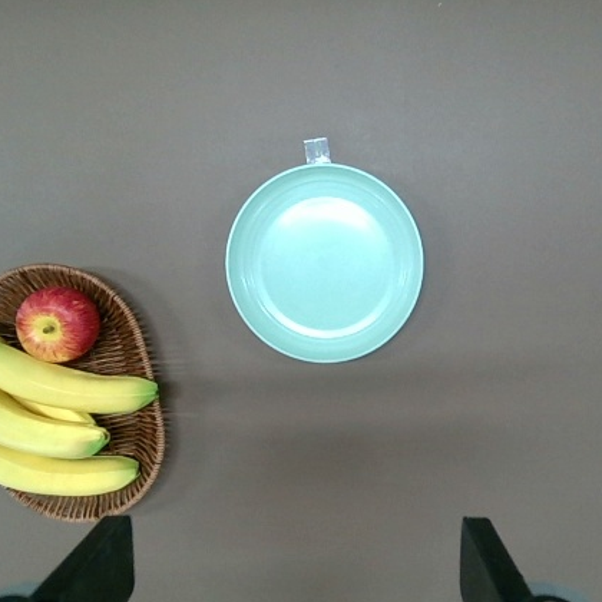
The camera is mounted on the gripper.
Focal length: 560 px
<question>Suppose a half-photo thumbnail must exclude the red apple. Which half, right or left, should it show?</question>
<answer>right</answer>
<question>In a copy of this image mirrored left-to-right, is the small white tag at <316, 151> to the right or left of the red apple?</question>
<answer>left</answer>
